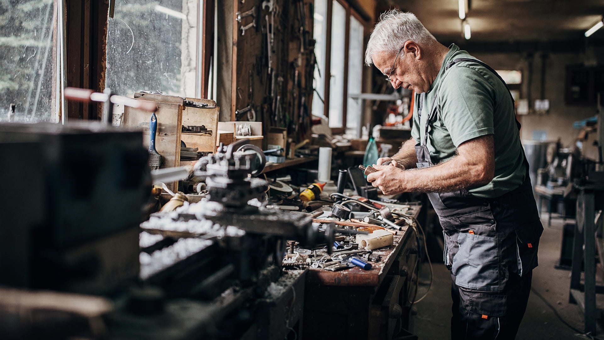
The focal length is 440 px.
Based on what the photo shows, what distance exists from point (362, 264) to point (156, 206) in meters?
0.84

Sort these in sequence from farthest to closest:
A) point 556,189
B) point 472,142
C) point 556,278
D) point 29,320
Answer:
1. point 556,189
2. point 556,278
3. point 472,142
4. point 29,320

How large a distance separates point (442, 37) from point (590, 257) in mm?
8298

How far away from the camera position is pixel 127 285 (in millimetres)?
710

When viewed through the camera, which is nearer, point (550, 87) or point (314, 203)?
point (314, 203)

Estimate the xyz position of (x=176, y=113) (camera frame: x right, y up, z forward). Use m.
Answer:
(-0.53, 0.24, 1.87)

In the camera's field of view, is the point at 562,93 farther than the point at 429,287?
Yes

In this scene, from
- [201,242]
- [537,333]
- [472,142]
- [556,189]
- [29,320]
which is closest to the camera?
[29,320]

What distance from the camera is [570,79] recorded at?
396 inches

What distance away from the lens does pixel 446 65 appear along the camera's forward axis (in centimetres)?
174

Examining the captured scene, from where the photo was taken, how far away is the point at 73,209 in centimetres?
69

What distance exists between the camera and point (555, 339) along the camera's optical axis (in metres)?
2.92

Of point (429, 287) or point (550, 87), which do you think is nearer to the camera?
point (429, 287)

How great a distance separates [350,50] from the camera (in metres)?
6.52

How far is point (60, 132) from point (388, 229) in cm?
159

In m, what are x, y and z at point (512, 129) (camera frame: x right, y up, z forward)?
(0.80, 0.15, 1.67)

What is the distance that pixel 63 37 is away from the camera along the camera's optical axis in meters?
1.68

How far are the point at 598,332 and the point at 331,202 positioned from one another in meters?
2.07

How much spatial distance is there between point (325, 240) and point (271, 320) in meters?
0.24

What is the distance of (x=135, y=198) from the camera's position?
82 cm

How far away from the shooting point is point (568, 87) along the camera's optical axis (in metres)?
10.1

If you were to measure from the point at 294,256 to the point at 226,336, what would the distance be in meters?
0.61

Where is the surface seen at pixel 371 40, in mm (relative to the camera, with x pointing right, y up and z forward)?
(309, 573, 1945)
